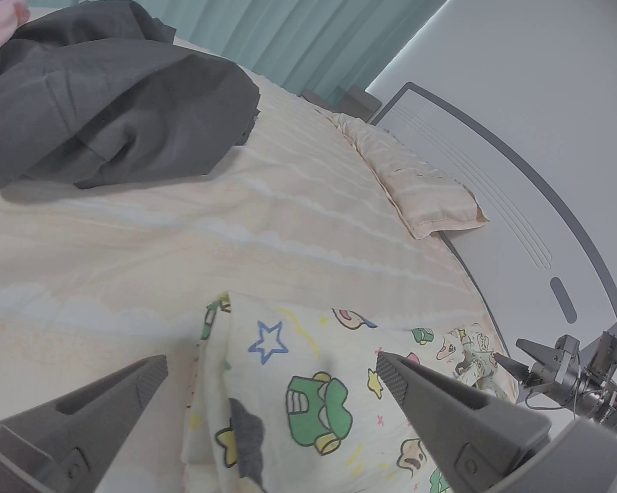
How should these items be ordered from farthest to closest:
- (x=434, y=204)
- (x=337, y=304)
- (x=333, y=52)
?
(x=333, y=52)
(x=434, y=204)
(x=337, y=304)

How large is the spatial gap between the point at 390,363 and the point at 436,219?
0.674m

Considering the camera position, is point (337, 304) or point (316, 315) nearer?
point (316, 315)

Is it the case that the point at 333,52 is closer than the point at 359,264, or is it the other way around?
the point at 359,264

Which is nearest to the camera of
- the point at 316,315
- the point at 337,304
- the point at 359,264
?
the point at 316,315

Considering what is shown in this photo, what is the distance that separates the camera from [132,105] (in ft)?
0.294

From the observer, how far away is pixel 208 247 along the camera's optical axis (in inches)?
5.63

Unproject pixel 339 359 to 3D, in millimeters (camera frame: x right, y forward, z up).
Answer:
(22, 136, -73)

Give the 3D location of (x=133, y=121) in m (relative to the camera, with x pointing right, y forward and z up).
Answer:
(-0.098, 0.094, 0.075)

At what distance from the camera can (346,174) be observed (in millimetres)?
483

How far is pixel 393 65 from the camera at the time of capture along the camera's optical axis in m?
1.195

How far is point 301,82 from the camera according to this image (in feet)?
4.115

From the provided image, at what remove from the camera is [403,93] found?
109.5 centimetres

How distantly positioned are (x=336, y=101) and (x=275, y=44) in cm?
61.7

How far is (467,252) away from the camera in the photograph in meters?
0.761

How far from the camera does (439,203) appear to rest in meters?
0.625

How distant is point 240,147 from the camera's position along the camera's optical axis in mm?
261

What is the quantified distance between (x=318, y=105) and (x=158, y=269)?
1.427 meters

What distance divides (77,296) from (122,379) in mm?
57

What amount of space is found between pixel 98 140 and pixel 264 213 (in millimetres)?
148

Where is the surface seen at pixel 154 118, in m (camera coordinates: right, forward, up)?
(-0.096, 0.110, 0.085)

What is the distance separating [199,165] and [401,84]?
148.9cm

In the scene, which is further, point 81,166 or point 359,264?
point 359,264
